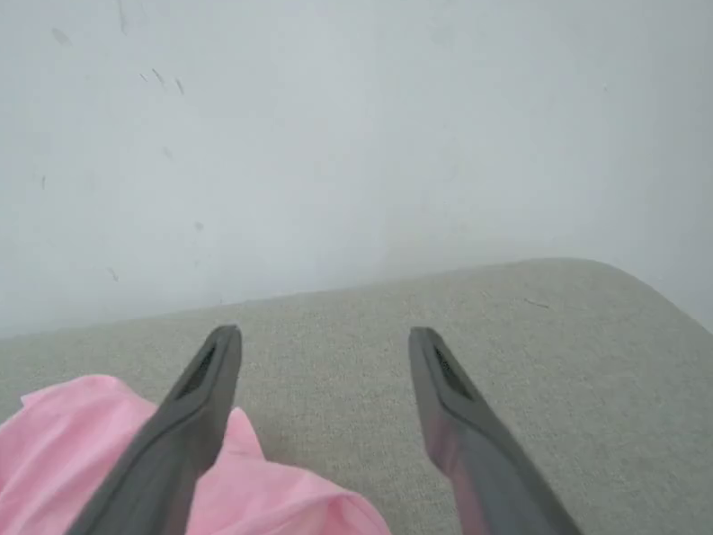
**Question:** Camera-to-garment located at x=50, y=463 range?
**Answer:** ~7.2 inches

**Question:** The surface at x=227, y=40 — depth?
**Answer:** ~16.7 inches

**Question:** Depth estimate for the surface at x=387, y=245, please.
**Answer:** ~22.4 inches

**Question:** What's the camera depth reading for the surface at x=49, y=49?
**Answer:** ~16.1 inches

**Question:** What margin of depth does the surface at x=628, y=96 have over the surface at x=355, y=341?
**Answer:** ~5.1 inches

